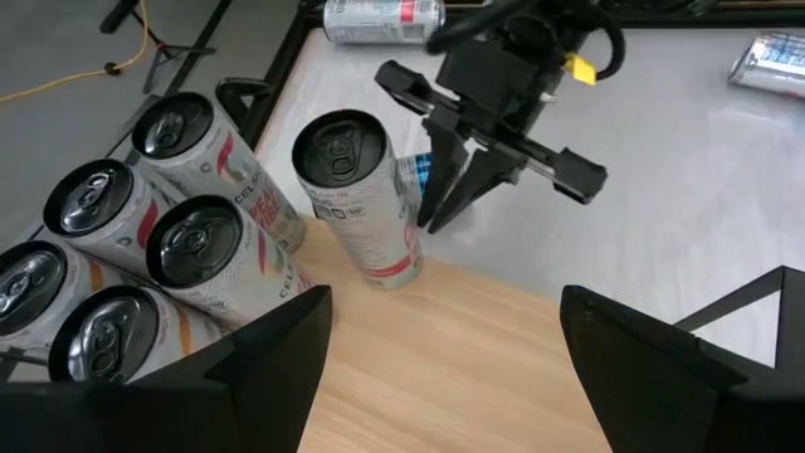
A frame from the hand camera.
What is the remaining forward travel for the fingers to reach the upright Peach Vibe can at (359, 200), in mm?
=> Close to 120 mm.
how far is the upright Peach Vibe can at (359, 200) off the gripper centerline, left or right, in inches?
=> 1.4 in left, more or less.
